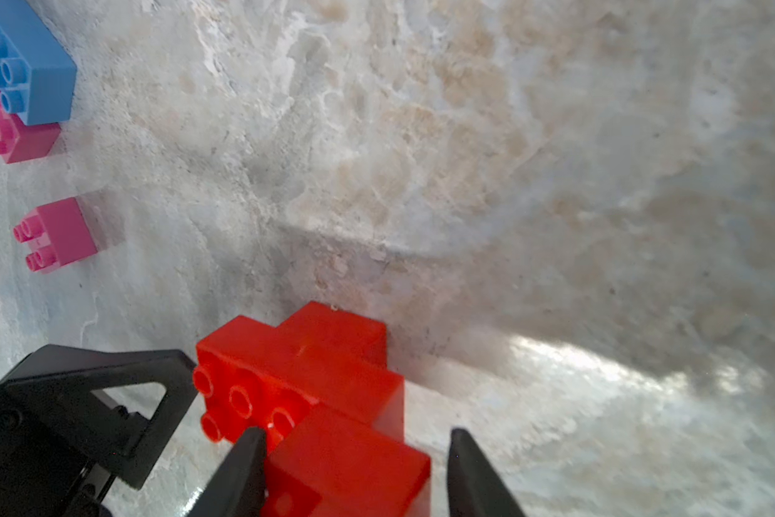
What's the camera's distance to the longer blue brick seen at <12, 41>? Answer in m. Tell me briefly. Roughly 0.182 meters.
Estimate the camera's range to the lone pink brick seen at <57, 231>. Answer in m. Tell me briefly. Approximately 0.222 meters.
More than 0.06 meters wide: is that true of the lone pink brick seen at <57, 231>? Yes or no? No.
